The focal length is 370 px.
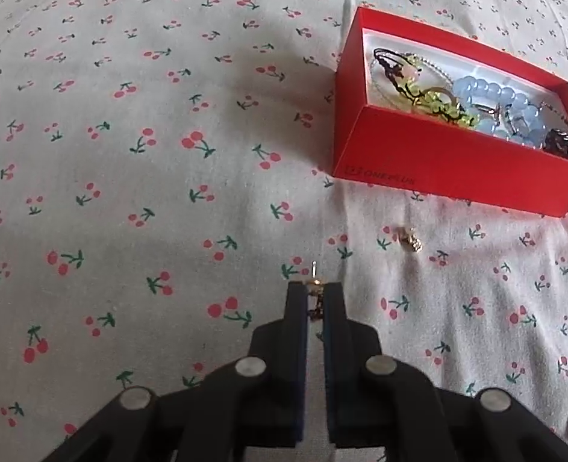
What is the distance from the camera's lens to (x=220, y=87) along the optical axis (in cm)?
20.6

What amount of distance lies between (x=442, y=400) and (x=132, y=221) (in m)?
0.146

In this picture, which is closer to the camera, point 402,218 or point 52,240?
point 52,240

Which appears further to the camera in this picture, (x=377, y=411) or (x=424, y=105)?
(x=424, y=105)

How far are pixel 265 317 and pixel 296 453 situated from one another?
0.060m

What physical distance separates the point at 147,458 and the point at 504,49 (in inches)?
16.33

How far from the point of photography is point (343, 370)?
3.21 inches

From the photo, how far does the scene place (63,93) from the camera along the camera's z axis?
192 millimetres

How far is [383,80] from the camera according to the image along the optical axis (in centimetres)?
18.8

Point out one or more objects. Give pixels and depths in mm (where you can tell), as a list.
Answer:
- small gold earring (317, 293)
- cherry-print bedsheet (87, 111): 187 mm

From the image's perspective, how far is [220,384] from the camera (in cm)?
7.5

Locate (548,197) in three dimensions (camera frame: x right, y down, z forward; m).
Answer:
(0.169, -0.019, 0.193)

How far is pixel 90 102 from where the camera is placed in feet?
0.623

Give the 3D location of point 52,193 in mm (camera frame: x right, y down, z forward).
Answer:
(-119, -17, 163)

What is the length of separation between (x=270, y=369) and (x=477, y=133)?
145mm

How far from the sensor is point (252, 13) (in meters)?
0.247

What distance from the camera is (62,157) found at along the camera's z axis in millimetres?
172
